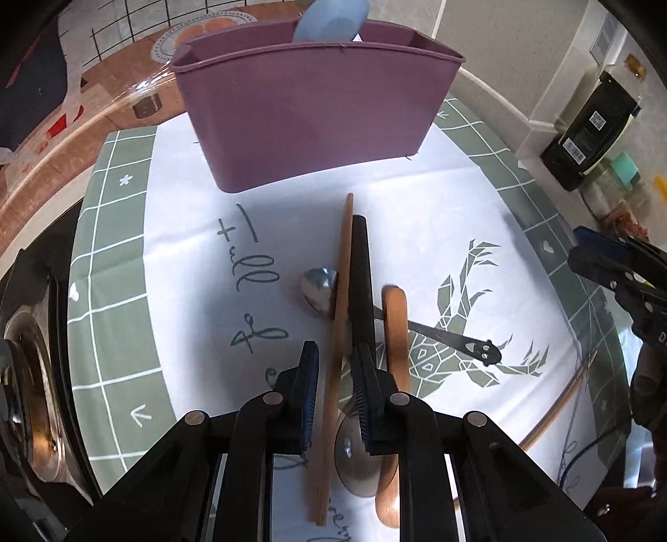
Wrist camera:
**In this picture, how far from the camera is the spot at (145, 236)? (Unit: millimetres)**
About 146 millimetres

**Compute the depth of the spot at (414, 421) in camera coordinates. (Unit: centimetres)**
About 6.6 centimetres

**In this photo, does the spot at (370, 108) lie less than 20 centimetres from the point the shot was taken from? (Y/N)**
Y

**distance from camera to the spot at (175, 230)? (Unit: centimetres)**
About 15.2 centimetres

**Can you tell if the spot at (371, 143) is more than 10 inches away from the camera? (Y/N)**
N

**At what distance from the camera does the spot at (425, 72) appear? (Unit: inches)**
About 4.7 inches

